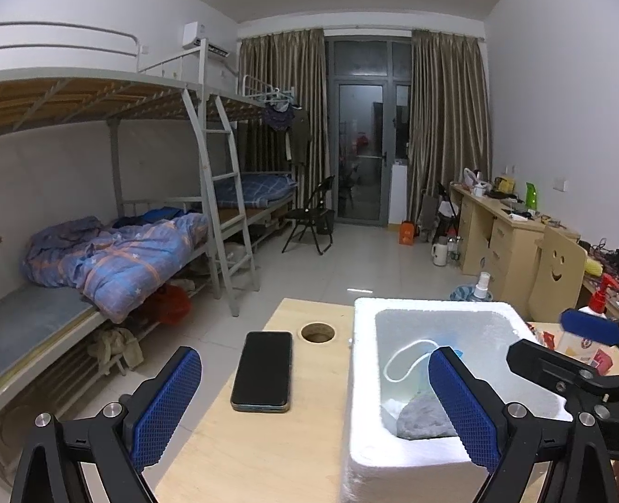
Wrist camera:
From the camera's viewpoint, the farther of the white foam box at (406, 484) and the black phone at (263, 372) is the black phone.
From the camera's viewpoint, the farther of pixel (167, 344) and the grey cloth at (424, 418) is pixel (167, 344).
From the camera's viewpoint, the farther of pixel (345, 171) and pixel (260, 299) is pixel (345, 171).
From the camera's viewpoint, the farther of pixel (318, 78) and pixel (466, 357) is pixel (318, 78).
From the camera's viewpoint, the farther of pixel (134, 223) and pixel (402, 403) is pixel (134, 223).
Going straight from the black phone at (263, 372) to the white foam box at (406, 484) covers 29 cm.
